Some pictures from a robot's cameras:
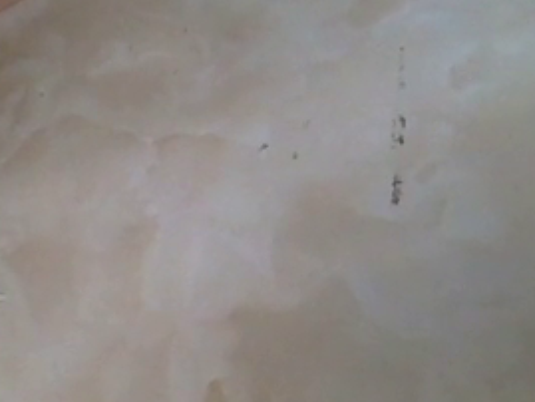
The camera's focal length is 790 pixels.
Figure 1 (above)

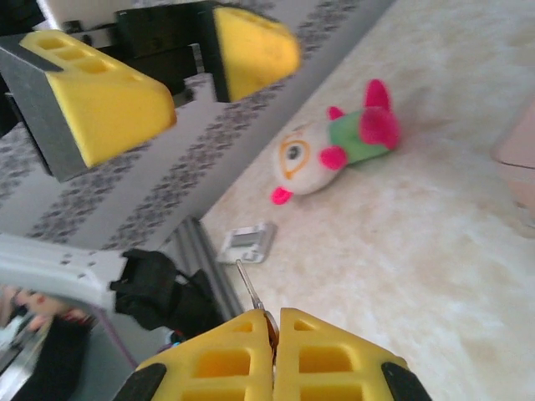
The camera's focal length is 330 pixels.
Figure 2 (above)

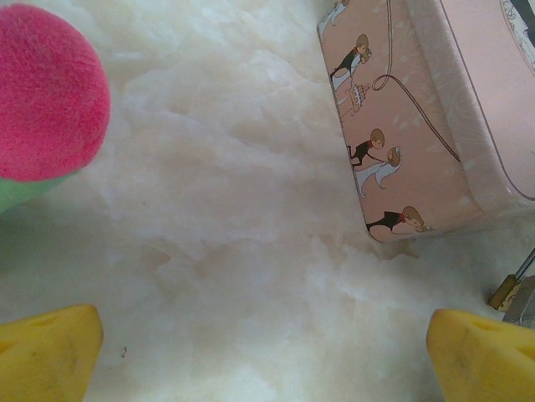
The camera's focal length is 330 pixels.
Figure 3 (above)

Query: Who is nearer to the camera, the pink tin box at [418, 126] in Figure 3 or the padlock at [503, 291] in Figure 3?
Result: the pink tin box
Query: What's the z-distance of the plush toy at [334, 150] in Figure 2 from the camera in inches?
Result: approximately 17.0 inches
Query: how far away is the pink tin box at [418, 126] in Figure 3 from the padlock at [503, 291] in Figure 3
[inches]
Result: approximately 5.7 inches
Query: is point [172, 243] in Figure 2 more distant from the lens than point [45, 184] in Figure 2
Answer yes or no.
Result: yes
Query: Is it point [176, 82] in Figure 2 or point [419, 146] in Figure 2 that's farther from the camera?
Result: point [419, 146] in Figure 2
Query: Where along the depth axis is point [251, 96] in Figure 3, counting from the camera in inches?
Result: approximately 7.9 inches
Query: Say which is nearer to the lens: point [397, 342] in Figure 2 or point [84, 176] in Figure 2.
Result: point [397, 342] in Figure 2
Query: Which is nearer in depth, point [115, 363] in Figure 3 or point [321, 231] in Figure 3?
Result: point [115, 363] in Figure 3
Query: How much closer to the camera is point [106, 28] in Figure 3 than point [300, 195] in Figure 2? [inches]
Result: 13.9 inches
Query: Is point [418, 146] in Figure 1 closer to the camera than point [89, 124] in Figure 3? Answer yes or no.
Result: no
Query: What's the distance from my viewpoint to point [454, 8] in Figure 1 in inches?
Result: approximately 7.6 inches
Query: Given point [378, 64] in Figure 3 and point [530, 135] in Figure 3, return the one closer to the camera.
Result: point [530, 135] in Figure 3
